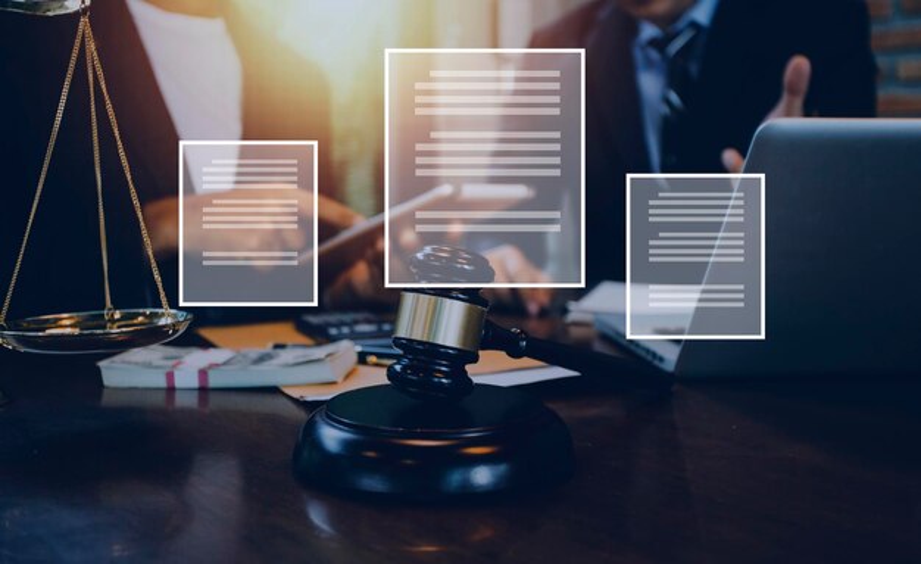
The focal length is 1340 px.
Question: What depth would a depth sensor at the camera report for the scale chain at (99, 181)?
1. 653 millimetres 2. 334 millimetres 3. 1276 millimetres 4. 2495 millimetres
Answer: 1.

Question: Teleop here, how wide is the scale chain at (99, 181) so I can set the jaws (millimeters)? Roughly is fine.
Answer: 3 millimetres.

